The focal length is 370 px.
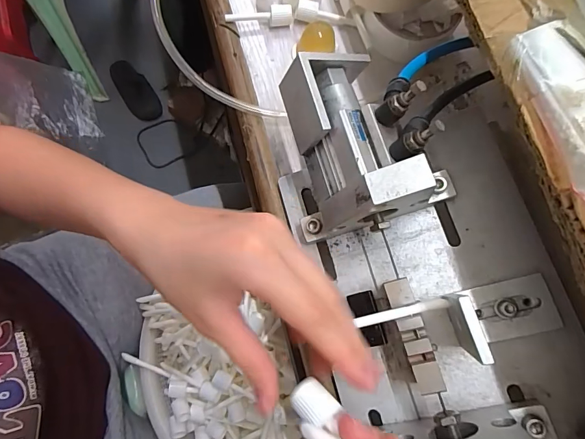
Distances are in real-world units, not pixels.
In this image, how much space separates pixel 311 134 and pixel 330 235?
3.23 inches

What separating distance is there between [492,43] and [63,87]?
0.70 metres

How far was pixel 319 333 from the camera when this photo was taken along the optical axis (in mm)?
171

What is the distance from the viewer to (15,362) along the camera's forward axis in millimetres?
259

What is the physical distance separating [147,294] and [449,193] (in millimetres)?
353

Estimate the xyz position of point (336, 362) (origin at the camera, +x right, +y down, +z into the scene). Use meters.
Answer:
(0.020, 0.066, 0.173)

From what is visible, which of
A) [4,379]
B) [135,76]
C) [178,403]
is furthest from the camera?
[135,76]

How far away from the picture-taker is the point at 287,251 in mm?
178

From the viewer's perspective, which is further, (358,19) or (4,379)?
(358,19)

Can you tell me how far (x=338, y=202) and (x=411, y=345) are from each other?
0.326 ft

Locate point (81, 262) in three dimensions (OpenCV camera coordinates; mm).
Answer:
(-249, 50, 415)

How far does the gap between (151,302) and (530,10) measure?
0.44m

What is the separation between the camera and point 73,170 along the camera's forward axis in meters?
0.24

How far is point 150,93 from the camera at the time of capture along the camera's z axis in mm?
1096

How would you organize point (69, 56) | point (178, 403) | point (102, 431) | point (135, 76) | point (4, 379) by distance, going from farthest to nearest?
point (135, 76) → point (69, 56) → point (178, 403) → point (102, 431) → point (4, 379)

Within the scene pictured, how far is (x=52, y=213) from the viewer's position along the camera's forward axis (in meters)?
0.24

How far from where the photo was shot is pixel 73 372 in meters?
0.38

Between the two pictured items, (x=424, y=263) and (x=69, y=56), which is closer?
(x=424, y=263)

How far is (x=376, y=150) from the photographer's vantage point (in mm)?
238

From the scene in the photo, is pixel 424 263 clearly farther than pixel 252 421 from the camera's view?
No

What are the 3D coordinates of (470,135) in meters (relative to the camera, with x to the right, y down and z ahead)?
(0.129, -0.061, 0.281)

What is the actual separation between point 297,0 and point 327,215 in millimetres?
235

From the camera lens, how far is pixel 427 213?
0.28 m
